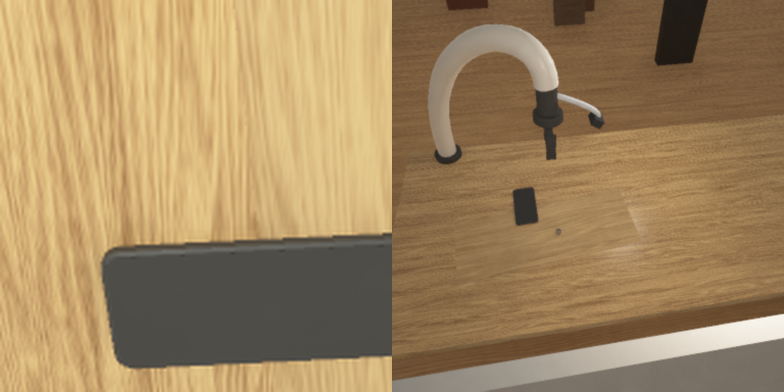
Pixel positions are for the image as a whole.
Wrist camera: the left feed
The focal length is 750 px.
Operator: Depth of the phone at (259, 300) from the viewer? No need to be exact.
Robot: ~342 millimeters
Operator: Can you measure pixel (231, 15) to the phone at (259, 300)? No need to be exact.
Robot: ~129 millimeters
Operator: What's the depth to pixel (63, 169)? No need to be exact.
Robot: ~321 millimeters
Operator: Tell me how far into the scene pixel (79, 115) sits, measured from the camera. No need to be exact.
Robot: ~308 millimeters
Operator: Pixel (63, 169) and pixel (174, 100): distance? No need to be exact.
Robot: ~57 millimeters
